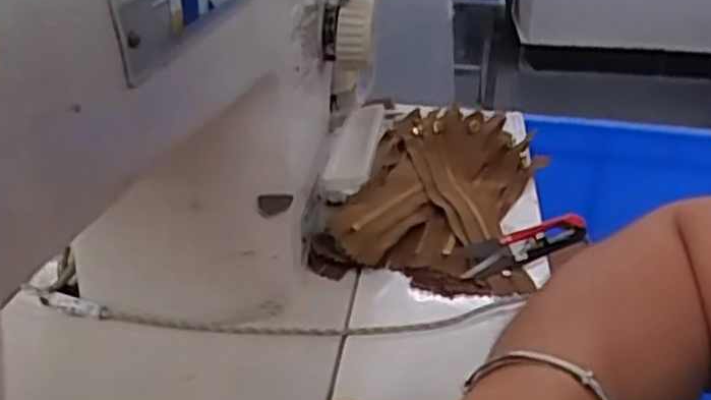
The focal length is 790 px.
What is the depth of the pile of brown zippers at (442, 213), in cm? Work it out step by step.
Endpoints: (311, 268), (524, 268)
Physical size ~ 14.7 cm
Size in pixels = 524 - 311 = 213 px
Depth = focal length * physical size / size in pixels = 790 * 14.7 / 213 = 54.5 cm
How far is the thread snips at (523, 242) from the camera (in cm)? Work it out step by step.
Endpoints: (461, 275), (586, 233)
Physical size ~ 8.1 cm
Size in pixels = sqrt((586 - 461)**2 + (275 - 233)**2) = 132 px
Depth = focal length * physical size / size in pixels = 790 * 8.1 / 132 = 48.5 cm
